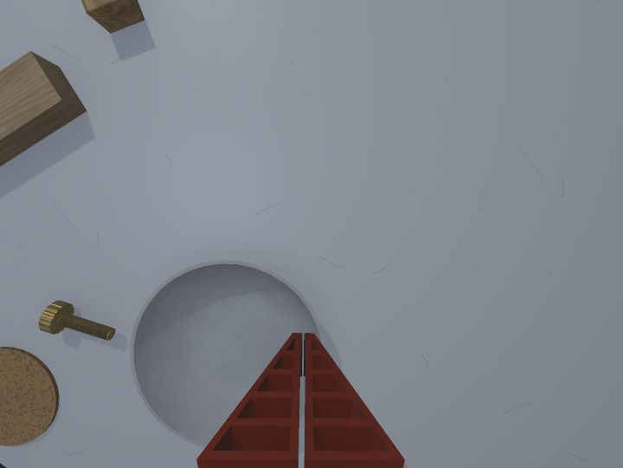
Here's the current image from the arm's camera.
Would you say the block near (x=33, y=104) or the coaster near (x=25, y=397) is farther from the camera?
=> coaster
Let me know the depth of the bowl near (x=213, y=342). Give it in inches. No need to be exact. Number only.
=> 12
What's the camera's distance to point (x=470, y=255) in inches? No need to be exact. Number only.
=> 12
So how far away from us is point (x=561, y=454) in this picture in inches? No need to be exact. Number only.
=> 13
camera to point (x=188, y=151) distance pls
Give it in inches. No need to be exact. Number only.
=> 12
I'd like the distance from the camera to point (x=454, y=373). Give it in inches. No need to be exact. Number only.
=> 13
